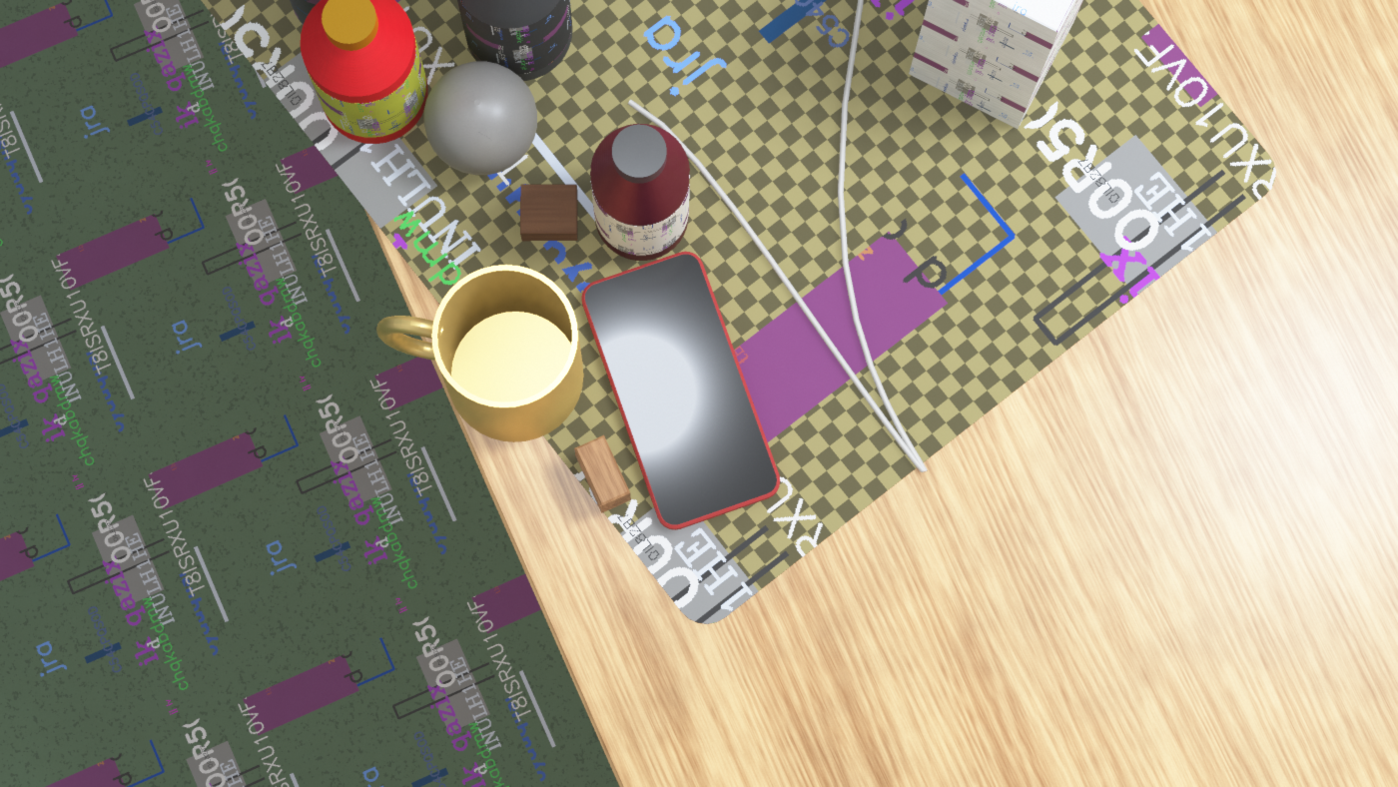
The real-world width of the ball is close to 7 cm.
The ball has a depth from the camera of 173 cm.
The span of the phone along its longest direction is 16 cm.
The direct distance between the ball @ (480,118) and the block @ (602,473) works out to 22 cm.
A grasp on the phone requires a jaw opening of about 7 cm.
From the viewpoint of this photo, the phone is 176 cm away.
